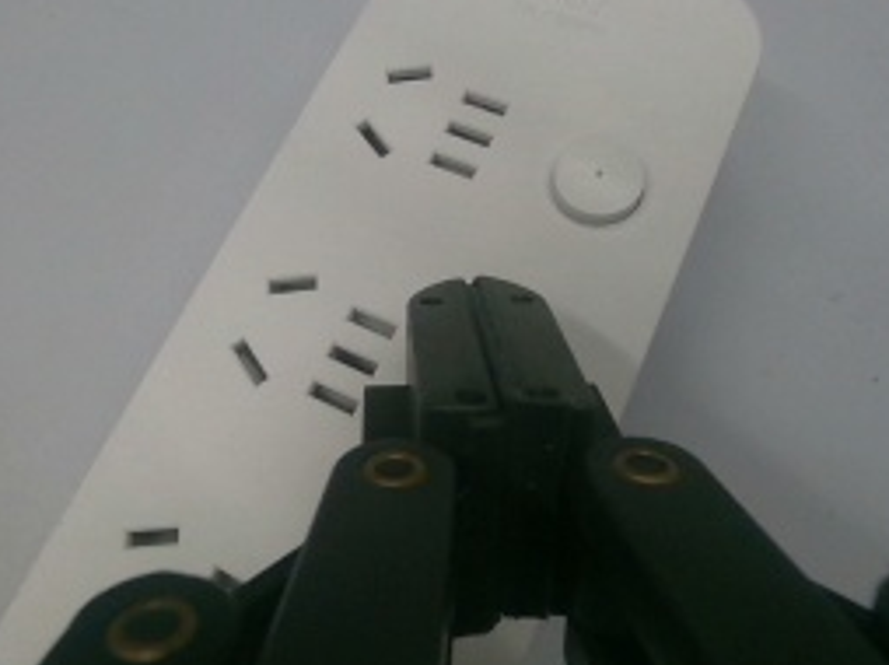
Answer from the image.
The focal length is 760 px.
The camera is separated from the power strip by 13 cm.
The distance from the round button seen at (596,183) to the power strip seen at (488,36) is 3 cm.
